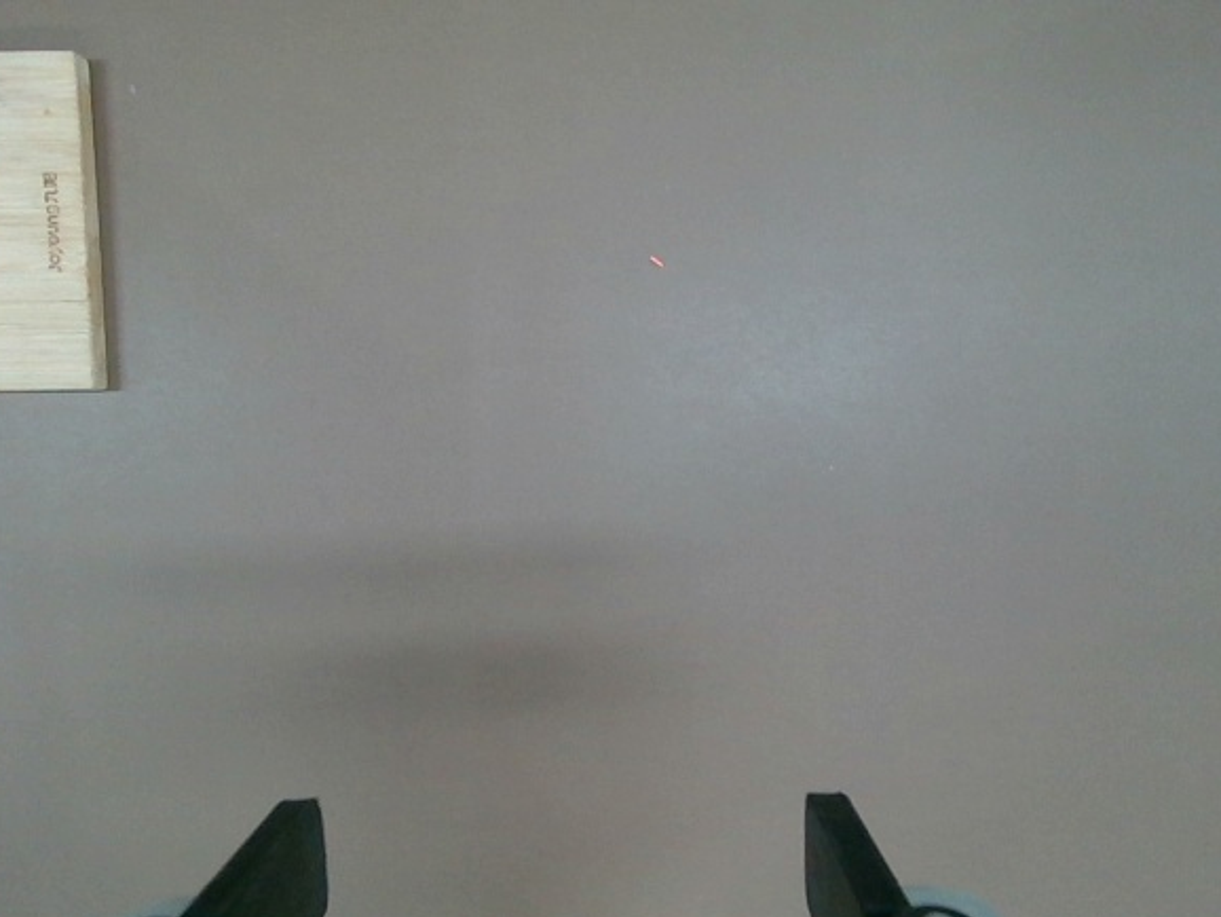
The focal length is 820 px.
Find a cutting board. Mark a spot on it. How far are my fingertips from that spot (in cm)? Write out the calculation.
Where the fingertips would meet: at (566, 808), depth: about 16.4 cm
Cutting board: at (20, 322), depth: about 58.8 cm
Forward = object depth - fingertip depth = 58.8 - 16.4 = 42.4 cm
Right of the fingertips: about -42.5 cm
Down from the fingertips: about -19.7 cm
Straight-line distance = sqrt(forward^2 + right^2 + down^2) = sqrt(42.4^2 + (-42.5)^2 + (-19.7)^2) = 63.2 cm
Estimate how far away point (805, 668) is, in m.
0.607
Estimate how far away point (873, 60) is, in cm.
56.4
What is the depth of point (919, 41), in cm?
56.1
